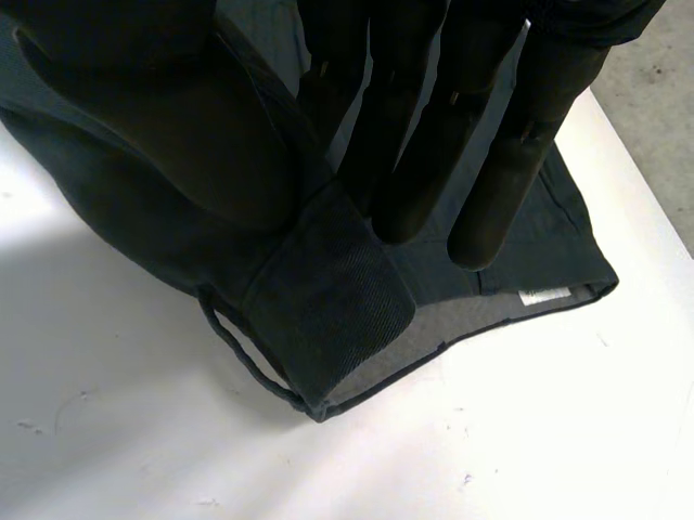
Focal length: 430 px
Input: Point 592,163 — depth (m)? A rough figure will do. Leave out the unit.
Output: 0.51
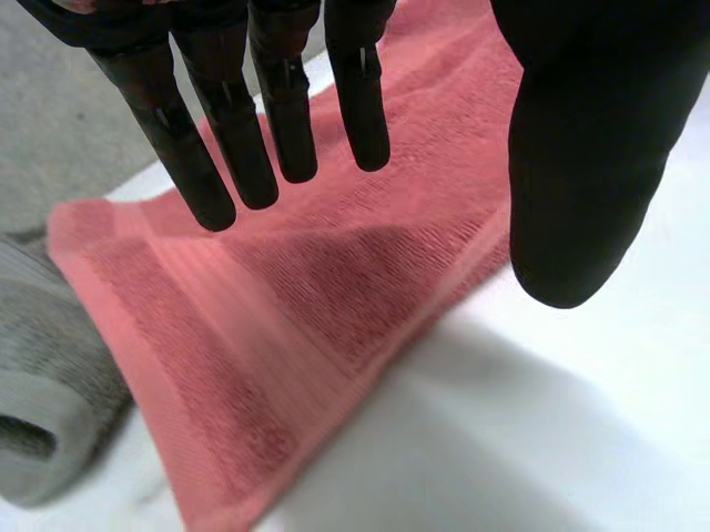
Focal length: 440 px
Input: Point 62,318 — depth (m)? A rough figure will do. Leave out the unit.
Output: 0.21
